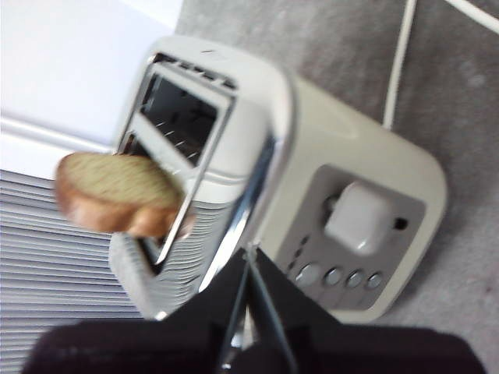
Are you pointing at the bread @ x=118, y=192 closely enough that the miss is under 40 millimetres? no
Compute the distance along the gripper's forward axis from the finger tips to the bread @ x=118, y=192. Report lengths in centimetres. roughly 8.9 centimetres
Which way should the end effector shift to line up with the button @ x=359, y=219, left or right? right
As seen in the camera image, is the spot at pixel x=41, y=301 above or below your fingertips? below
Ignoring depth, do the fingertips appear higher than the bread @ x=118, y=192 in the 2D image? no
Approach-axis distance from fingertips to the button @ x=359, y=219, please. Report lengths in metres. roughly 0.030 metres
